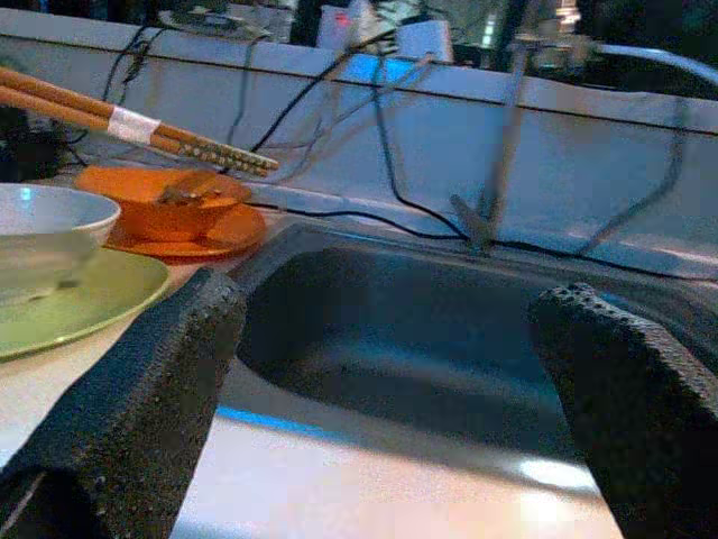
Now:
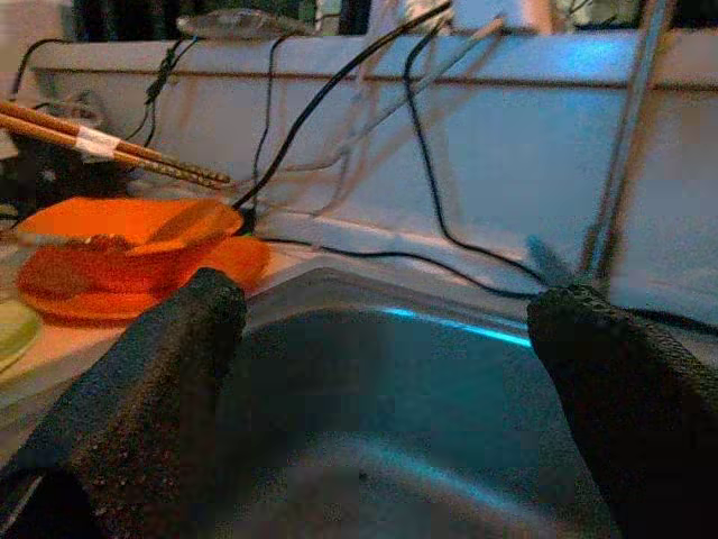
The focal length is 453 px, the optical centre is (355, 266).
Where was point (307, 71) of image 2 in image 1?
[279, 69]
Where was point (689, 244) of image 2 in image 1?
[533, 199]
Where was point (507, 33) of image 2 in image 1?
[433, 63]
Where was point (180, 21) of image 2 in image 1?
[162, 14]
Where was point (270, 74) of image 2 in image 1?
[245, 67]
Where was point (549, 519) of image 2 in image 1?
[466, 369]
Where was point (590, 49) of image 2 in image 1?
[482, 80]
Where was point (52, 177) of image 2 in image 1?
[4, 145]
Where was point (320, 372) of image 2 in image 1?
[316, 294]
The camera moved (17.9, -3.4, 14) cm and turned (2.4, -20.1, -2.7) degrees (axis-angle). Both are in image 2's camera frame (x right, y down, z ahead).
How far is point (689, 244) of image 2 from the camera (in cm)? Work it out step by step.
In image 1: (533, 199)
Lens distortion: small
With the camera's turn undone = (533, 199) rotated by (-2.4, 20.1, 2.7) degrees = (758, 219)
Disparity in x = 758 - 689 = 69 px
Pixels from centre = 758 - 355 = 403 px
Depth = (focal length · move right - pixels from centre · move ahead) / disparity = (453 · 17.9 - 403 · 14) / 69 = (8108.7 - 5642) / 69 = 2466.7 / 69 = 35.7 cm
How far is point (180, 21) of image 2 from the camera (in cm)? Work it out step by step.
In image 1: (162, 14)
Lens distortion: small
With the camera's turn undone = (162, 14) rotated by (-2.4, 20.1, 2.7) degrees = (344, 51)
Disparity in x = 344 - 180 = 164 px
Pixels from centre = 344 - 355 = -11 px
Depth = (focal length · move right - pixels from centre · move ahead) / disparity = (453 · 17.9 - (-11) · 14) / 164 = (8108.7 - (-154)) / 164 = 8262.7 / 164 = 50.4 cm
